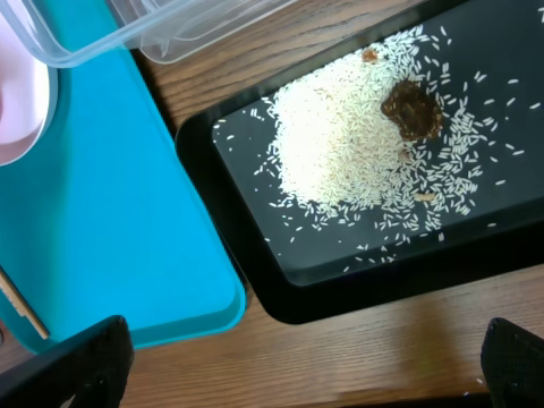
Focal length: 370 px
front-most of the rice @ (331, 149), the surface at (9, 289)	The rice @ (331, 149).
the surface at (501, 308) z-depth	0.294 meters.
the surface at (206, 149) vs the surface at (312, 373) closest	The surface at (206, 149).
the surface at (153, 139) distance to camera	0.318 meters.
the surface at (153, 139)–the rice @ (331, 149) distance	0.150 meters.
distance the surface at (312, 373) to the surface at (206, 149)	0.251 meters.
